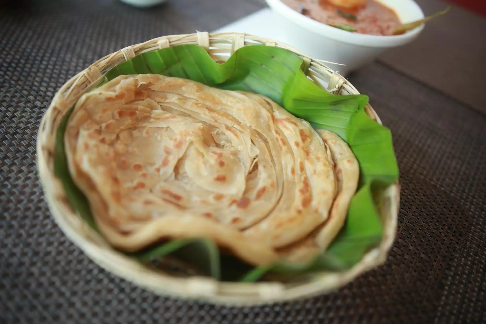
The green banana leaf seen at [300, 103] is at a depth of 14.0 inches.
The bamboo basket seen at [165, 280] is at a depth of 9.1 inches.
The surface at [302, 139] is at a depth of 13.2 inches.
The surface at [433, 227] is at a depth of 14.1 inches.
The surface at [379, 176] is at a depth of 12.0 inches.
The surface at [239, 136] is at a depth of 13.1 inches.
